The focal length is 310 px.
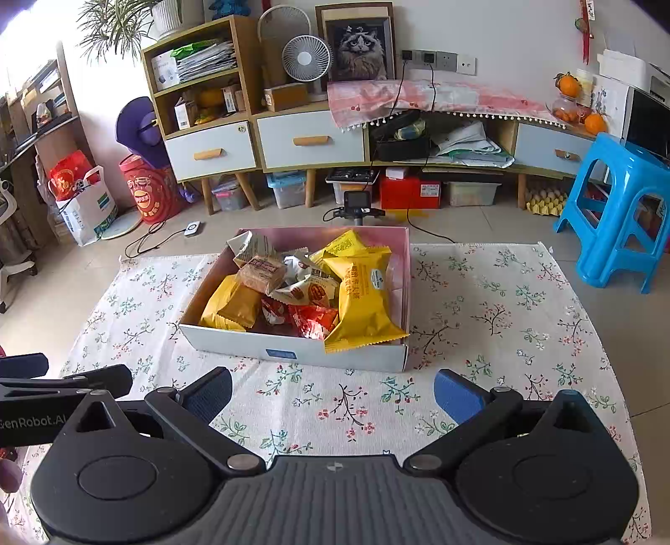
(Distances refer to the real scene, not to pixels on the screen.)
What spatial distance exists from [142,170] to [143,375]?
1165 mm

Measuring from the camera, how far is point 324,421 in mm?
269

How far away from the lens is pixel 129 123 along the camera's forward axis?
35.36 inches

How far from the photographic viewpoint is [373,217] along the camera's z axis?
1078mm

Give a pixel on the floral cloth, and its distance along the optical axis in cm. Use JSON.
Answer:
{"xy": [482, 336], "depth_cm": 32.0}

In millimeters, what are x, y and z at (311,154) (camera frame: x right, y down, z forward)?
(-88, -487, 988)

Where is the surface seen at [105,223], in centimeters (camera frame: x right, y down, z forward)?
(-123.5, -38.7, 128.9)

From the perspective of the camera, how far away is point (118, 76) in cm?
90.9

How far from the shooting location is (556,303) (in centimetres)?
33.8

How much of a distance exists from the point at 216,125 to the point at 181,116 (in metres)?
0.168

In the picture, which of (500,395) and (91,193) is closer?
(500,395)

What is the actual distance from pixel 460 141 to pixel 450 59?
1.263ft

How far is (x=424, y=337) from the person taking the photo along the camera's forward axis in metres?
0.327

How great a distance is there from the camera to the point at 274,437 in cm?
26.0

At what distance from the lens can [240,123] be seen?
90.8 centimetres

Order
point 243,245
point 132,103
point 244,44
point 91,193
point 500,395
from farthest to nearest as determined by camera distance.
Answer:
point 91,193, point 132,103, point 244,44, point 243,245, point 500,395

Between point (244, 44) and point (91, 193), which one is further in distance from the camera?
point (91, 193)

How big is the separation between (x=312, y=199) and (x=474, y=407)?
1144 millimetres
